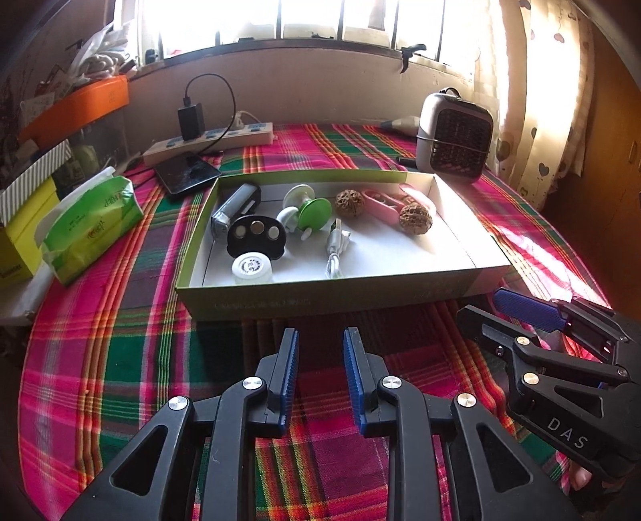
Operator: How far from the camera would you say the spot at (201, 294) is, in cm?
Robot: 13.1
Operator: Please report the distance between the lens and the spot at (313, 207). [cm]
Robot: 19.9
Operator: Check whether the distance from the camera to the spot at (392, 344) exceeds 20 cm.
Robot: nope
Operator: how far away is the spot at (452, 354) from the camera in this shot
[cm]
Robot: 14.5
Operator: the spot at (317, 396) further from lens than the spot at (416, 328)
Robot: nope
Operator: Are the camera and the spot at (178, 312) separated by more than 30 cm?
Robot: nope
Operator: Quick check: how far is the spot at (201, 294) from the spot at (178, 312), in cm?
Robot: 4.7
